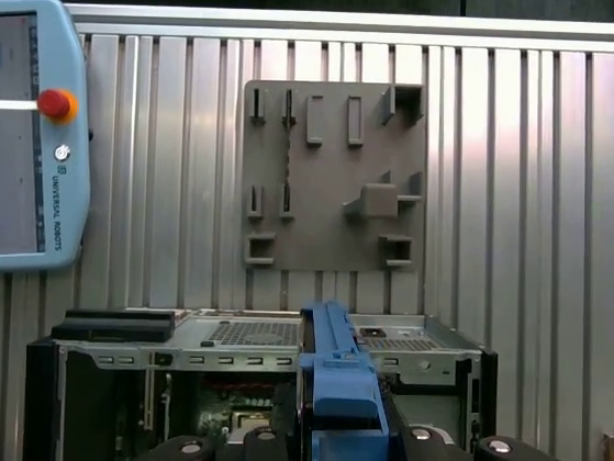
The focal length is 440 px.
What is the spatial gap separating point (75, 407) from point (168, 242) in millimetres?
199

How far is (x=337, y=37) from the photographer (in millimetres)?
507

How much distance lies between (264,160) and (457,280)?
10.38 inches

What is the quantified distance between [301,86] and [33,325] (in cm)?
41.1

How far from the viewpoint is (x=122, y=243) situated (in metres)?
0.498

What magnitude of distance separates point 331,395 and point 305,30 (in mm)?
475

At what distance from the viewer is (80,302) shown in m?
0.497

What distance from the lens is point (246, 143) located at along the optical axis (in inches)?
19.55

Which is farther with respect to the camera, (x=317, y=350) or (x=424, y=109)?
(x=424, y=109)

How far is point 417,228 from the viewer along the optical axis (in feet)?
1.648

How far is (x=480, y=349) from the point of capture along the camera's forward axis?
345 millimetres

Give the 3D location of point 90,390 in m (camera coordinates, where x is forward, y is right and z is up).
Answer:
(0.394, -0.197, -0.145)

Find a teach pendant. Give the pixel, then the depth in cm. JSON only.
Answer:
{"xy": [11, 133], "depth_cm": 46.2}

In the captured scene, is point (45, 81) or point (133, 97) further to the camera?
point (133, 97)

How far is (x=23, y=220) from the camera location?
463 millimetres

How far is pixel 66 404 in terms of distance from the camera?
0.334 metres

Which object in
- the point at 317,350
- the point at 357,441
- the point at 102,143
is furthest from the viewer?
the point at 102,143

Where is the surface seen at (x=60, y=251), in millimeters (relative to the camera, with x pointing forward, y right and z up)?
(458, -261, -23)
